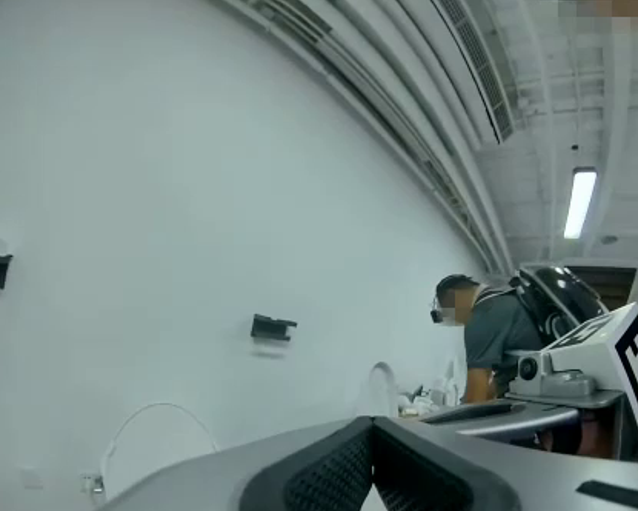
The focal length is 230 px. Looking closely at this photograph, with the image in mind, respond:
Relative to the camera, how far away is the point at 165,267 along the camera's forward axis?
85.2 cm

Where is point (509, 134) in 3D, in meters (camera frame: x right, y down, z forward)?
(1.412, -1.045, 1.405)

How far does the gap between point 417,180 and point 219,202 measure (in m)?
1.81

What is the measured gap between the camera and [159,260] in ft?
2.76

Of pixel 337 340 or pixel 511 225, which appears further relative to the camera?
pixel 511 225

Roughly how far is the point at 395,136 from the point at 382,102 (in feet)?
0.99

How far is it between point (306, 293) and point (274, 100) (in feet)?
3.48

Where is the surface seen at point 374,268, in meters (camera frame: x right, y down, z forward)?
(0.381, 0.085, 1.587)

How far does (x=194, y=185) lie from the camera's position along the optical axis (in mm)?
954

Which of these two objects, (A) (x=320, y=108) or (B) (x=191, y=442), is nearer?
(B) (x=191, y=442)

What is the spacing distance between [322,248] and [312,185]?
360mm

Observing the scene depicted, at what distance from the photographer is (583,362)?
0.07m

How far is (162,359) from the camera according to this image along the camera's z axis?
778mm

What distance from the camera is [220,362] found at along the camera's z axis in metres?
0.91

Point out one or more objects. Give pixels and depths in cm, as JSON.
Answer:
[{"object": "wall bracket", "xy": [272, 327], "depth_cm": 106.2}]

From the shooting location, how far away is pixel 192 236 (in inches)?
36.68

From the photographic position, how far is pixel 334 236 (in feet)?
4.56

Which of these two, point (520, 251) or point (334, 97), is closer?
point (334, 97)
